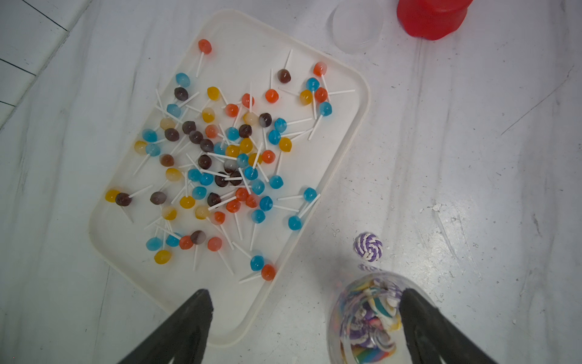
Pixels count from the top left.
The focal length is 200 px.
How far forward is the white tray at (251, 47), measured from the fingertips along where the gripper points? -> 0.22 meters
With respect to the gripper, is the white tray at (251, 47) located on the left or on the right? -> Left
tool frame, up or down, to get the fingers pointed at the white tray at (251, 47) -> Up
